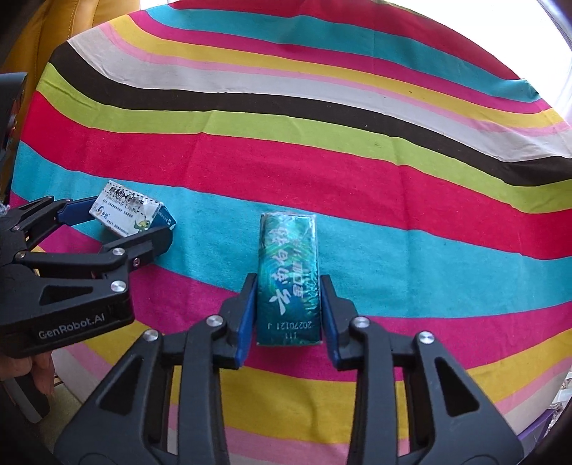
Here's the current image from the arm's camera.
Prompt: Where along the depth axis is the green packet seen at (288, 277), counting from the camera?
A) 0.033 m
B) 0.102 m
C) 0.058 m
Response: B

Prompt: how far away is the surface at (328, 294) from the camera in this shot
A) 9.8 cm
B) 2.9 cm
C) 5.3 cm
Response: A

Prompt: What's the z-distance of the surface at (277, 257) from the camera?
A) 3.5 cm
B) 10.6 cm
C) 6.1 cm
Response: B

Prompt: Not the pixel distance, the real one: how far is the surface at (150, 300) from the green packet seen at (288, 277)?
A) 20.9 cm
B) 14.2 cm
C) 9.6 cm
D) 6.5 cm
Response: C

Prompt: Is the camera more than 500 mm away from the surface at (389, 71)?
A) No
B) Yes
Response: A

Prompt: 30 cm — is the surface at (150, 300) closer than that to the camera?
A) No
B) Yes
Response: B

